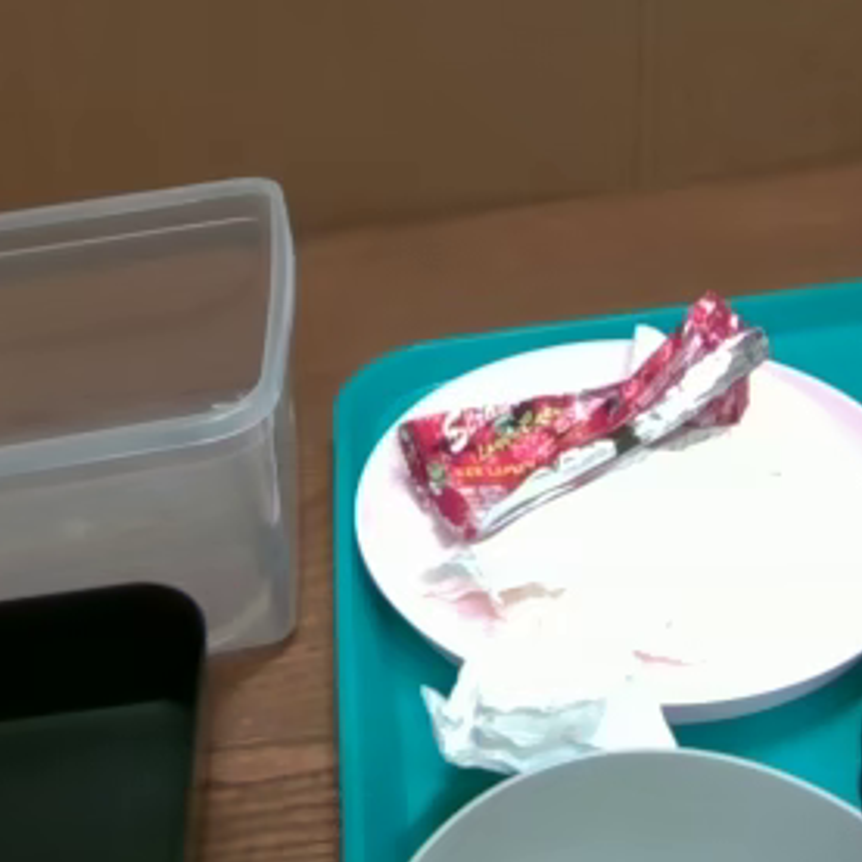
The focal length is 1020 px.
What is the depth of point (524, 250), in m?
0.567
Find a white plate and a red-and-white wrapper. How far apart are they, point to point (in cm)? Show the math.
White plate: at (795, 496), depth ~ 34.7 cm
Red-and-white wrapper: at (496, 459), depth ~ 35.0 cm
Gap in the image plane ~ 10.4 cm
Depth gap = 35.0 - 34.7 = 0.3 cm
Straight-line distance = sqrt(gap in the image plane**2 + depth gap**2) = sqrt(10.4**2 + 0.3**2) = 10.4 cm
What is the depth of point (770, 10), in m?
0.565
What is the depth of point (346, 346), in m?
0.497
